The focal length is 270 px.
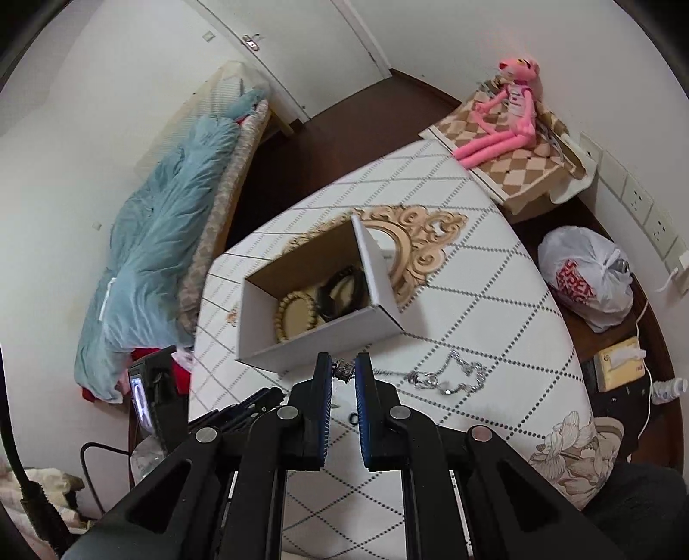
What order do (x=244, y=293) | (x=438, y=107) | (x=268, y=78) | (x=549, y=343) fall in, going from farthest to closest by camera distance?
1. (x=268, y=78)
2. (x=438, y=107)
3. (x=244, y=293)
4. (x=549, y=343)

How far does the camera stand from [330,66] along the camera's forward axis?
1.620 m

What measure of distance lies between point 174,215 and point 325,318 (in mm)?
682

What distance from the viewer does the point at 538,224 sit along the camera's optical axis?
611mm

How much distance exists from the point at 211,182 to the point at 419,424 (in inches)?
40.72

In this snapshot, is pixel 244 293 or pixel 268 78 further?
pixel 268 78

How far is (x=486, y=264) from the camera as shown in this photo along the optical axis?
0.825 ft

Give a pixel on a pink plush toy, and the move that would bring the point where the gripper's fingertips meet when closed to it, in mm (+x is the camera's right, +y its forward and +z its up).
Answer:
(504,116), offset (507, 450, 592)

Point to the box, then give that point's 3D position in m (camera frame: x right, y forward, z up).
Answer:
(318,297), at (-0.027, 0.307, -0.005)

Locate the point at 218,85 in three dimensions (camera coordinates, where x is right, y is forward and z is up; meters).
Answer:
(-0.996, 1.469, 1.667)

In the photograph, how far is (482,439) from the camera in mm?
61

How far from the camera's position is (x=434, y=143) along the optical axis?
1.246ft

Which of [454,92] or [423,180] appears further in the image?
[454,92]

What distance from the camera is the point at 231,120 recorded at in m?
1.203

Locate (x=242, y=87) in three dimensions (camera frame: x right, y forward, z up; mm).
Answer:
(-794, 1521, 1628)

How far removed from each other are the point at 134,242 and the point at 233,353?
61.58 inches

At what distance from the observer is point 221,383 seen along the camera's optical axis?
0.383 m

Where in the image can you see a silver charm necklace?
(448, 379)

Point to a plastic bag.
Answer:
(585, 280)

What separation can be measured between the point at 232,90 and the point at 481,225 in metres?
2.225

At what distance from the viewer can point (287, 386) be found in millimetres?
314
